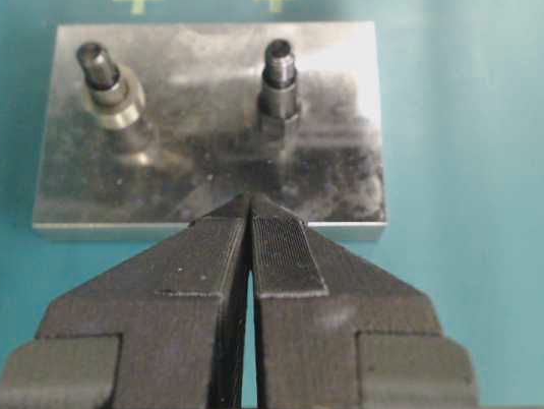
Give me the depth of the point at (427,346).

8.1 centimetres

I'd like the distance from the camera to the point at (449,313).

27.6 centimetres

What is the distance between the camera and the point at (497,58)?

31.6 centimetres

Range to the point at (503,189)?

29.4 centimetres

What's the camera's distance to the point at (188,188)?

27.1 centimetres

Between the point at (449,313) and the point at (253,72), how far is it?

13.5 centimetres

